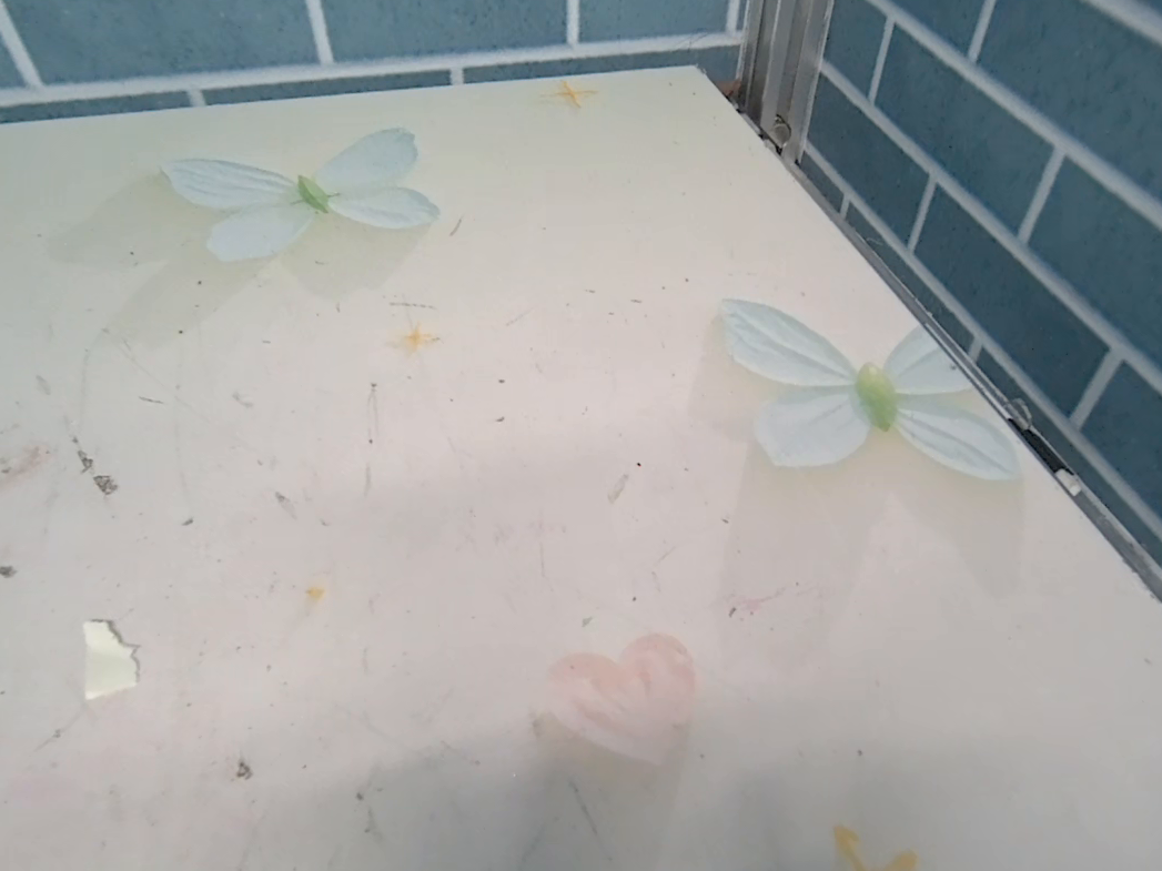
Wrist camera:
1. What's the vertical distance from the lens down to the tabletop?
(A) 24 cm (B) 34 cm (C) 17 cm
(C) 17 cm
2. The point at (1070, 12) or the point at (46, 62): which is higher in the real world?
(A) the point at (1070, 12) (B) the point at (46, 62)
(A) the point at (1070, 12)
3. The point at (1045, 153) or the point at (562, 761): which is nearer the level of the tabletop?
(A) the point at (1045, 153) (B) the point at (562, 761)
(B) the point at (562, 761)
